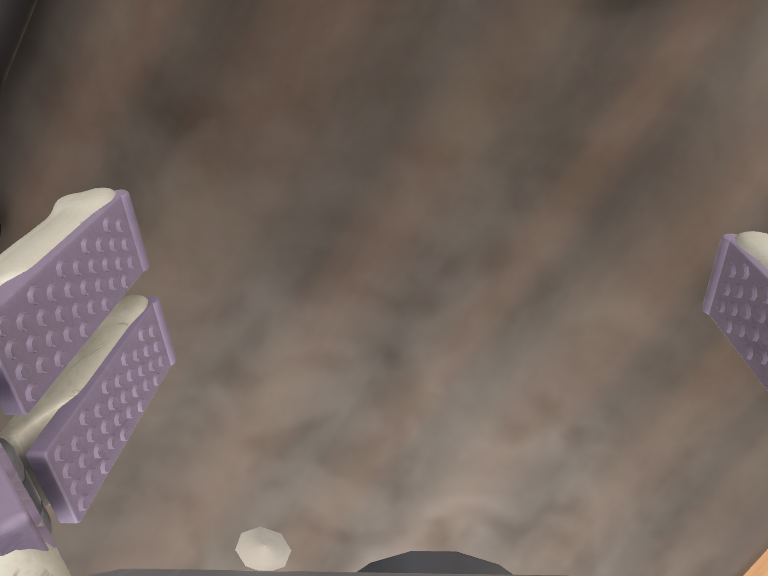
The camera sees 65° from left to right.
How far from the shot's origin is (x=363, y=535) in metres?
0.202

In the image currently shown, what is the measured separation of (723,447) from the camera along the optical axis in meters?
0.198

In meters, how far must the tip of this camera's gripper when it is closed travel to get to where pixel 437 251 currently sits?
0.042

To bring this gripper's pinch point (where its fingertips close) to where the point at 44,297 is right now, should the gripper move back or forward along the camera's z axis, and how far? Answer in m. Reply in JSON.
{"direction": "back", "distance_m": 0.035}

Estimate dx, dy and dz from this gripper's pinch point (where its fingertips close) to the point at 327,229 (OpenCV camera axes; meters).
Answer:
(-0.025, -0.014, 0.038)

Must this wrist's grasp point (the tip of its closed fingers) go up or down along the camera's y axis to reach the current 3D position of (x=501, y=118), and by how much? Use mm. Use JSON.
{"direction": "up", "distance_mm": 43}

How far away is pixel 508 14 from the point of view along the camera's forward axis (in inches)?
6.13

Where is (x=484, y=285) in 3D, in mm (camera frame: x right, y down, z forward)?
(29, -1, 177)

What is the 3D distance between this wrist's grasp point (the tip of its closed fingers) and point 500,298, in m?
0.053

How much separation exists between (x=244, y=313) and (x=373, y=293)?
38 millimetres

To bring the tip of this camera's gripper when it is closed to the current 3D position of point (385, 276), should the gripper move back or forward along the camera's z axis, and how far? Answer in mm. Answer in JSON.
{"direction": "forward", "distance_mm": 43}

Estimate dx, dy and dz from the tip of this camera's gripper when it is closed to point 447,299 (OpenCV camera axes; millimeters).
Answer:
(10, 6, 46)

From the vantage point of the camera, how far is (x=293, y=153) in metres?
0.164

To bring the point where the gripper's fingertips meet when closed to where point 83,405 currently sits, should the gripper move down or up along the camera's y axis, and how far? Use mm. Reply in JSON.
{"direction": "down", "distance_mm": 24}

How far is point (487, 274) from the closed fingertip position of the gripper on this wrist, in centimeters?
4.9

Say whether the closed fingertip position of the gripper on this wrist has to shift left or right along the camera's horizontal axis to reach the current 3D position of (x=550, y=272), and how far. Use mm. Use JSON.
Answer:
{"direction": "right", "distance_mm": 40}

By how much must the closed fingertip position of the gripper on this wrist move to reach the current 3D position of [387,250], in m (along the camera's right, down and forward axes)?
(-0.008, -0.008, 0.040)

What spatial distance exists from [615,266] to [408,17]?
91 millimetres

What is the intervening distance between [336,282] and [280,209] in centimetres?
2.6

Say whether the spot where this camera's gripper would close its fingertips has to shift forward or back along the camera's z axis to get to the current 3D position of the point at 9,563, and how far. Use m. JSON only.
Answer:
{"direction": "back", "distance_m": 0.077}
